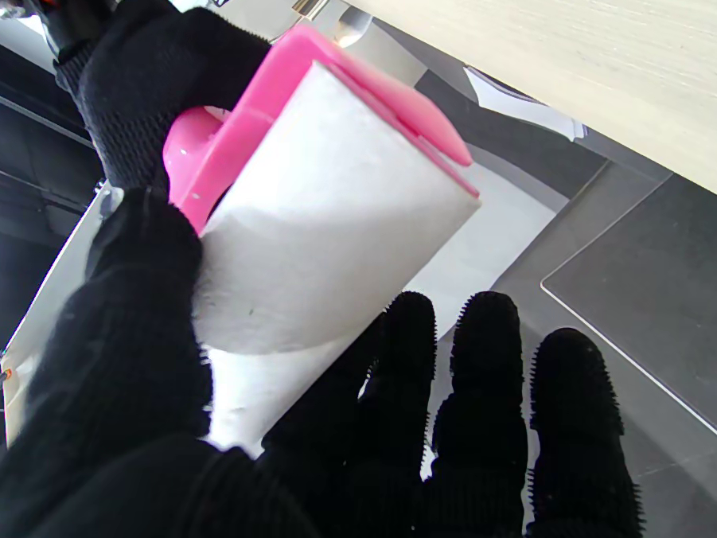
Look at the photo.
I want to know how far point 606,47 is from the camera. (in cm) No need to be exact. ~33 cm
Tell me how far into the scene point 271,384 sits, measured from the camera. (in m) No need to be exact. ~0.11 m
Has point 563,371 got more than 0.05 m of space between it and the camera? Yes
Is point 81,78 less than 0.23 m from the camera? Yes
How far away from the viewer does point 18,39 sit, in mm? ~4732 mm
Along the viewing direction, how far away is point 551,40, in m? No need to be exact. ~0.37 m
